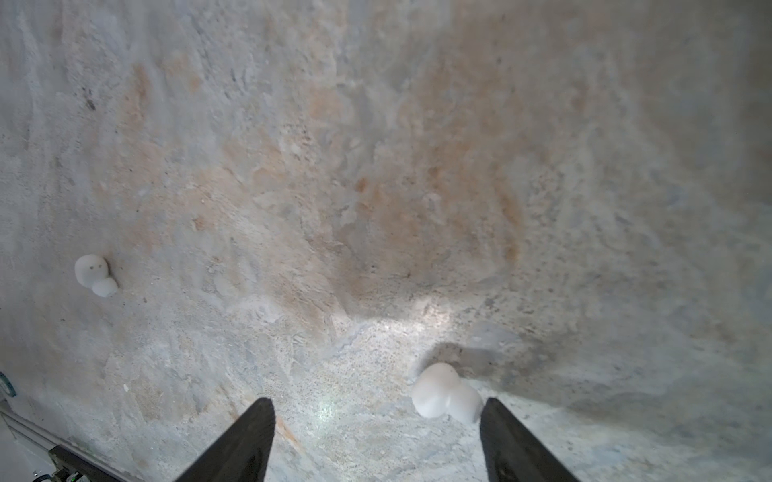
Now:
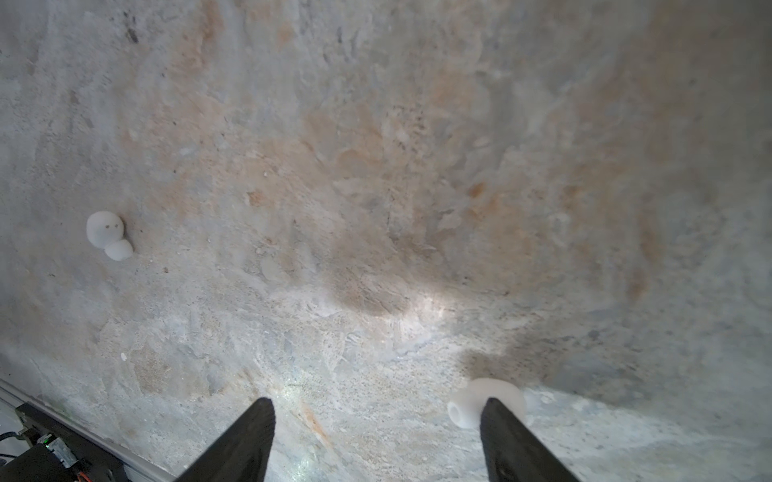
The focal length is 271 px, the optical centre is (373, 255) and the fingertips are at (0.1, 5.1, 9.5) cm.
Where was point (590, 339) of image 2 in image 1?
[487, 308]
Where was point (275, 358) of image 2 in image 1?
[241, 370]
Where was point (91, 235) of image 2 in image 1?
[79, 277]
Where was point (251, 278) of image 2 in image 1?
[209, 296]
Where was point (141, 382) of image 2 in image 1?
[143, 411]
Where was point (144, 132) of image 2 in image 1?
[110, 182]
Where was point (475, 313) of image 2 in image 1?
[389, 298]
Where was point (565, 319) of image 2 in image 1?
[462, 292]
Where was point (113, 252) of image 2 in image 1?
[99, 290]
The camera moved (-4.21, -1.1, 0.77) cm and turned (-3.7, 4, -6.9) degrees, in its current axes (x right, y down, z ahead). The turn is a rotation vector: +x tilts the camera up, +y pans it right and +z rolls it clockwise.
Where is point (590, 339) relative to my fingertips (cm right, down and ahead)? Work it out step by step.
In image 1: (487, 308)
Lens distortion: small
Without the rotation = (487, 308) rotated by (3.7, -4, 6.9) degrees = (458, 301)
Disparity in x = 458 - 590 = -132 px
Pixels from centre = 458 - 373 = 85 px
Depth = (focal length × move right - pixels from centre × move ahead) / disparity = (271 × (-4.21) - 85 × 0.77) / (-132) = (-1140.91 - 65.45) / (-132) = -1206.36 / (-132) = 9.1 cm
Right of the camera ≈ 7.3 cm
Down from the camera ≈ 2.7 cm
From the fingertips = (right, down, depth) - fingertips = (7.3, 2.7, 9.1) - (0.1, 5.1, 9.5) = (7.2, -2.4, -0.4) cm
Would closing now pinch that exact spot? no
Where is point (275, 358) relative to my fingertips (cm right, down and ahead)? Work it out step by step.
In image 1: (241, 370)
Lens distortion: small
Without the rotation = (241, 370) rotated by (3.7, -4, 6.9) degrees = (208, 336)
Disparity in x = 208 - 275 = -67 px
Pixels from centre = 208 - 373 = -165 px
Depth = (focal length × move right - pixels from centre × move ahead) / disparity = (271 × (-4.21) - (-165) × 0.77) / (-67) = (-1140.91 - (-127.05)) / (-67) = -1013.86 / (-67) = 15.1 cm
Right of the camera ≈ -5.5 cm
Down from the camera ≈ 5.4 cm
From the fingertips = (right, down, depth) - fingertips = (-5.5, 5.4, 15.1) - (0.1, 5.1, 9.5) = (-5.6, 0.3, 5.6) cm
Would closing now pinch that exact spot? no
